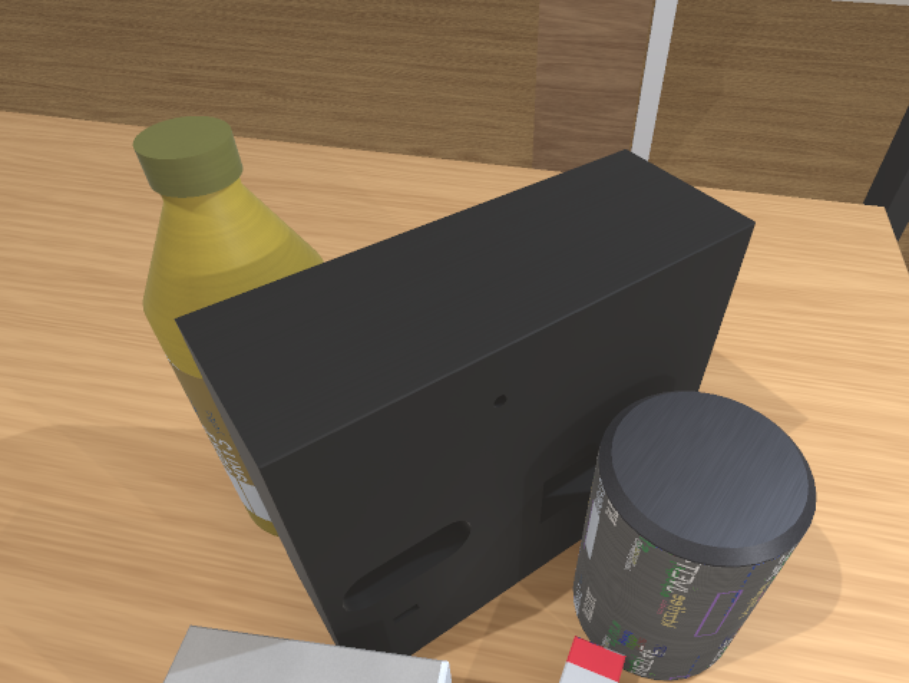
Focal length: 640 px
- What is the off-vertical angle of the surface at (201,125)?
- about 90°
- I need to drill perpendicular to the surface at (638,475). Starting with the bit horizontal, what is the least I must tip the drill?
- about 90°
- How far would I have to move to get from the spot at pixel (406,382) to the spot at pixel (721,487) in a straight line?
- about 11.2 cm
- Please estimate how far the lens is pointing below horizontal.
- about 43°
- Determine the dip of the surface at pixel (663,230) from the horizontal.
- about 0°
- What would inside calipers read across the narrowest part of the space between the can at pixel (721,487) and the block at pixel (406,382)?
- about 0.7 cm
